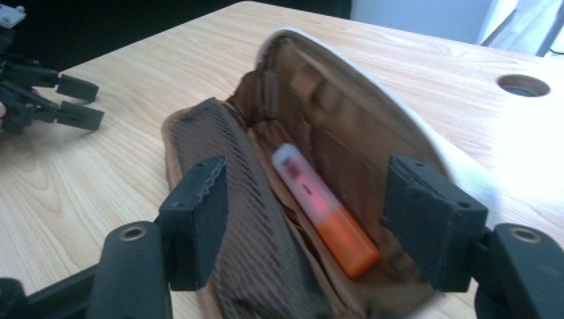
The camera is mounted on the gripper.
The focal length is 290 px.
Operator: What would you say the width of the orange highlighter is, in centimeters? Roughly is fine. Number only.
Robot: 2
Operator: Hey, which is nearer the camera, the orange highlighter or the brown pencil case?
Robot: orange highlighter
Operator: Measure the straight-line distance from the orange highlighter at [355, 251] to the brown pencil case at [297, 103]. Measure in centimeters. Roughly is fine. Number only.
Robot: 11
